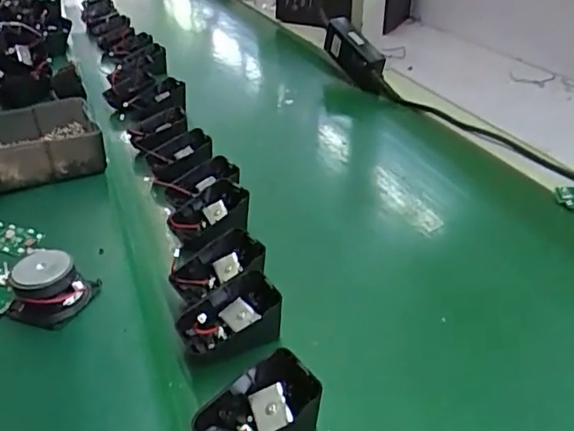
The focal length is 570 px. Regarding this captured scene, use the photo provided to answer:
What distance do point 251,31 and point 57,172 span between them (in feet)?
3.002

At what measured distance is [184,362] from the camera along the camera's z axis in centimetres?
38.2

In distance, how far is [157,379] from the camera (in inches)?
14.71

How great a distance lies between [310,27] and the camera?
1088 mm

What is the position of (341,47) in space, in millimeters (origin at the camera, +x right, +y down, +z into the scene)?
(81, -253, 858)

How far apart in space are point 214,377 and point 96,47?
86.0cm

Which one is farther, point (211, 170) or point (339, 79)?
point (339, 79)

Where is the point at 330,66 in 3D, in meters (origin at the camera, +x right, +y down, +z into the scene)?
(0.068, -0.237, 0.902)

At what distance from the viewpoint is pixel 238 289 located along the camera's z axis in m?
0.398

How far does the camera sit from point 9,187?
0.560m

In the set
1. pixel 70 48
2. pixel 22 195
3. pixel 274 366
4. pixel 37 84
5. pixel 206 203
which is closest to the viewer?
pixel 274 366

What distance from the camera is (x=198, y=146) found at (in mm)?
600

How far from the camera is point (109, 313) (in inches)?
16.64

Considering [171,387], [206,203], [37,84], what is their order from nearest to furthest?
1. [171,387]
2. [206,203]
3. [37,84]

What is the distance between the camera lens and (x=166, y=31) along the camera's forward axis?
1.648m

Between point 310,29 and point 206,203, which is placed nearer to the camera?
point 206,203

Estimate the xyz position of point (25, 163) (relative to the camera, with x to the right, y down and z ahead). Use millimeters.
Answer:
(-260, -51, 567)

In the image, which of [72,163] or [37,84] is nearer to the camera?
[72,163]

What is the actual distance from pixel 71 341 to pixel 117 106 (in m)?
0.437

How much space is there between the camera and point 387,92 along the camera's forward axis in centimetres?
78.8

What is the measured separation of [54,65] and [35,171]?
302mm

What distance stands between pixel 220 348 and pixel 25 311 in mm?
151

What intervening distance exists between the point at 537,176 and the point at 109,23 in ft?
2.677
